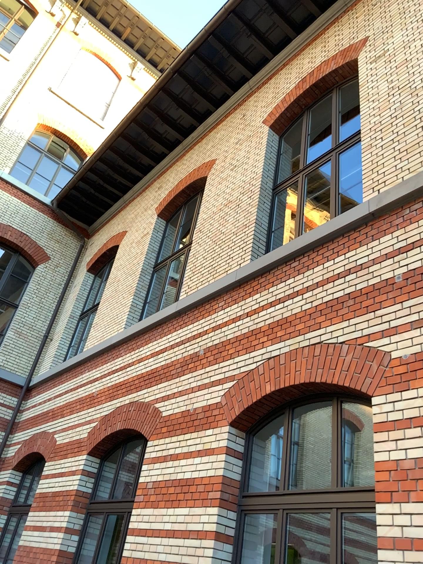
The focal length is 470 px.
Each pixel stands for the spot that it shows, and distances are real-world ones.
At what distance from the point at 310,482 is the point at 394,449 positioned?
1.14 meters

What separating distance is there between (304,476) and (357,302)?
5.50 feet

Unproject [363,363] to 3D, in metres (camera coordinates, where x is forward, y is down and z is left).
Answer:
(3.95, 0.74, -1.29)

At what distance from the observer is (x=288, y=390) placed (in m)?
4.55

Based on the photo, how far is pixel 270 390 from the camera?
4.66 metres

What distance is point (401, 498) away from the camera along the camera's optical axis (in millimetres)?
3127

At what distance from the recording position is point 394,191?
4473 mm

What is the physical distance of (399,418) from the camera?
11.2ft

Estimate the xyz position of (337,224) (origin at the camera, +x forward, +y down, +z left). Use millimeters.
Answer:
(4945, -545, -1335)

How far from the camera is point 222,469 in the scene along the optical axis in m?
4.64

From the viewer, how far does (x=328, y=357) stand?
430cm

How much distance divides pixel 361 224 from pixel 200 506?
3340mm

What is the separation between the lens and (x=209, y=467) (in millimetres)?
4828

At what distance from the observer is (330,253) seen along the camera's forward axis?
16.2 ft

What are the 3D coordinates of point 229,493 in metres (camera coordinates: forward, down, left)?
(4.52, 2.10, -0.18)
